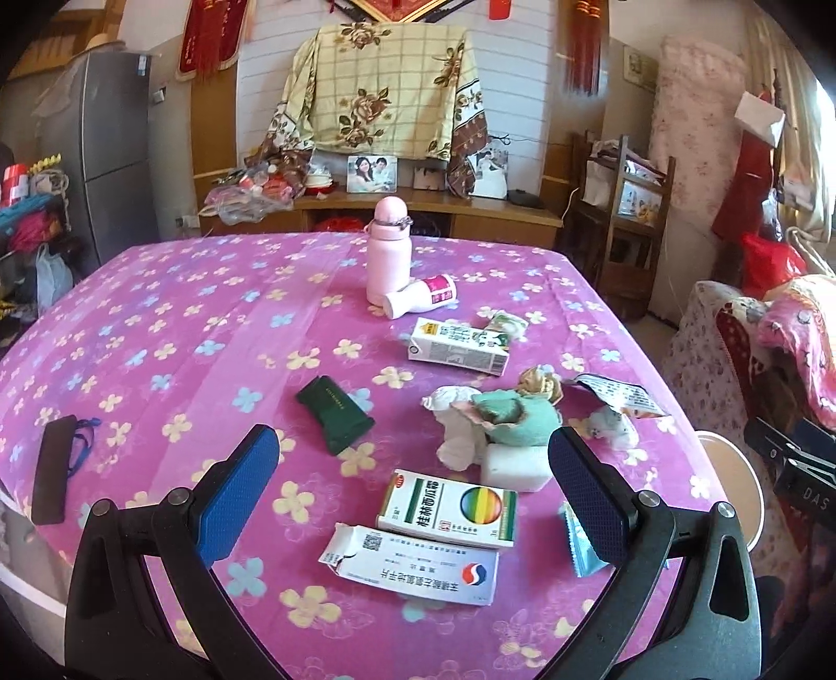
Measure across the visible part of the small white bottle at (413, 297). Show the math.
Actual size ≈ 11.7 cm
Edges: (382, 305), (456, 287)
Size in pixels = sqrt((456 - 382)^2 + (305 - 287)^2) = 76 px
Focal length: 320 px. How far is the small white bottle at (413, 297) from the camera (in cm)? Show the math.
Distance from the camera = focal length * actual size / size in pixels = 320 * 11.7 / 76 = 49.3 cm
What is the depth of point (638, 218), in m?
1.22
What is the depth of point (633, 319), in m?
1.41
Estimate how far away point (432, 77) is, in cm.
115.4
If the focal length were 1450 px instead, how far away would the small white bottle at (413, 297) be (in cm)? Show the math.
Distance from the camera = focal length * actual size / size in pixels = 1450 * 11.7 / 76 = 223.2 cm
